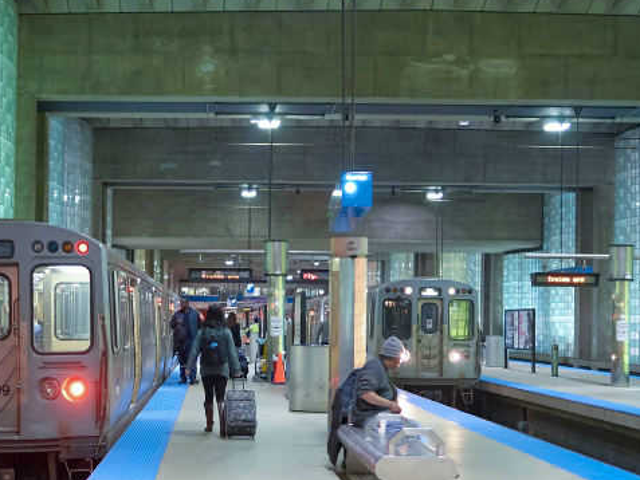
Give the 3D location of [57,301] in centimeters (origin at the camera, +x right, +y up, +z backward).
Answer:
(-252, -58, -943)

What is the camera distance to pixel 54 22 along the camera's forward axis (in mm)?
19096

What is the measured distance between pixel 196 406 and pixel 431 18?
27.5 feet

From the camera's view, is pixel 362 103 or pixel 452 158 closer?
pixel 362 103

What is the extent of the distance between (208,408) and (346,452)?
150 inches

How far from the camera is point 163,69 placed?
19105 millimetres

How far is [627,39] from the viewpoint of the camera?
19835mm

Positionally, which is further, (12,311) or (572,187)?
(572,187)

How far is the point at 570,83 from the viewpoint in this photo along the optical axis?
19.7m

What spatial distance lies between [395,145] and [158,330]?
10928 millimetres

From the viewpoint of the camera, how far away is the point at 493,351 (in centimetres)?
3099

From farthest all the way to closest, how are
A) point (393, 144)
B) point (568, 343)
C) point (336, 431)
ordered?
point (568, 343) → point (393, 144) → point (336, 431)

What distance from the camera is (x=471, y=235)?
33.1m

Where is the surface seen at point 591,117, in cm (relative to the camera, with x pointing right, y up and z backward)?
(557, 252, -2218)

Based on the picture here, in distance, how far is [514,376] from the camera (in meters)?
25.8

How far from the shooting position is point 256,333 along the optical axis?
99.7ft

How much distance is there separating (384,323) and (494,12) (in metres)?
7.21

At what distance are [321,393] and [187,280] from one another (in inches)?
1158

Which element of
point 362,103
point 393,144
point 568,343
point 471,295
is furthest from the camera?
point 568,343

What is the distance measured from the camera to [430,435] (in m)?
7.52

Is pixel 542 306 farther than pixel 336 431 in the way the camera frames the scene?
Yes

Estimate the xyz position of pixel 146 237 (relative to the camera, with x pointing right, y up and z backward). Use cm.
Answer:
(-525, 7, -3028)

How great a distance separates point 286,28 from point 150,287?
221 inches
